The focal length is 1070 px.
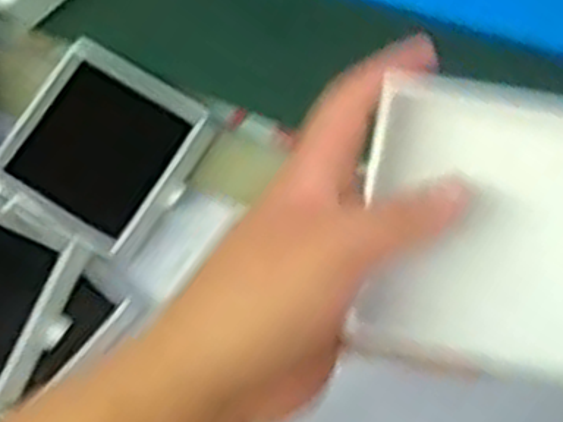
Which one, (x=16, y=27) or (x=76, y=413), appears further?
(x=16, y=27)

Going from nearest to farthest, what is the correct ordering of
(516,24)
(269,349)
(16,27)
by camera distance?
(269,349) < (516,24) < (16,27)

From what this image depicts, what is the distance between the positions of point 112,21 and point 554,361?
434mm

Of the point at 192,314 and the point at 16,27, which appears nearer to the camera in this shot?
the point at 192,314

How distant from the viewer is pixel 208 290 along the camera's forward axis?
344 mm

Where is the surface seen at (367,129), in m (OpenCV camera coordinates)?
(0.030, -0.028, 0.370)

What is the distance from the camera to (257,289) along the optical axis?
1.112ft

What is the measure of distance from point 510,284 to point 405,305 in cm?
3.8

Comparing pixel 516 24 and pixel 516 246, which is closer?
pixel 516 246

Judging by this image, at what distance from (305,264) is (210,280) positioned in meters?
0.031

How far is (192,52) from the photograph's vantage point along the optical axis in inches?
28.09

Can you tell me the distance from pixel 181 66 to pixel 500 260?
39.6cm

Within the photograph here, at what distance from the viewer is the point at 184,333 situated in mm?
342

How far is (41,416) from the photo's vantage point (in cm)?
36.0

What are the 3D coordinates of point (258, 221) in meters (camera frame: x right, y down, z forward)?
(-0.007, 0.004, 0.348)

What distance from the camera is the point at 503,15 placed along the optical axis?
0.612 metres

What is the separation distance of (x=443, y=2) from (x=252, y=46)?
0.494 ft

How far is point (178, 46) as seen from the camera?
710 millimetres

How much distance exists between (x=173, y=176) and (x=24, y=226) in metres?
0.083

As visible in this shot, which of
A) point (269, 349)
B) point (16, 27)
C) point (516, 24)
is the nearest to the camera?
point (269, 349)

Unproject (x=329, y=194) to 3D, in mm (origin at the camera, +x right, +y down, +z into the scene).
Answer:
(16, -6, 357)

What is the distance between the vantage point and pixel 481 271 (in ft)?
1.188

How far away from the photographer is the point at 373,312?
37.8 centimetres
